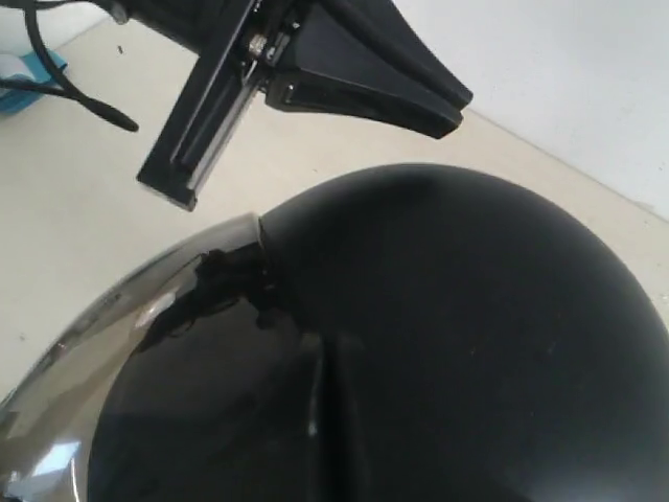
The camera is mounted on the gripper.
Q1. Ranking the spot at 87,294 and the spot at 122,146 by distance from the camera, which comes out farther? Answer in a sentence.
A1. Checking the spot at 87,294 against the spot at 122,146, the farther from the camera turns out to be the spot at 122,146.

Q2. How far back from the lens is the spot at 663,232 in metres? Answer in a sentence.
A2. From the lens, the spot at 663,232 is about 0.597 m away.

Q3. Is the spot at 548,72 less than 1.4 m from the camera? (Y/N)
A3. Y

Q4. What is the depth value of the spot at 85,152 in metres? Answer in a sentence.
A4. Seen from the camera, the spot at 85,152 lies at a depth of 0.614 m.

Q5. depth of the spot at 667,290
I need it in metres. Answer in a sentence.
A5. Seen from the camera, the spot at 667,290 lies at a depth of 0.562 m.

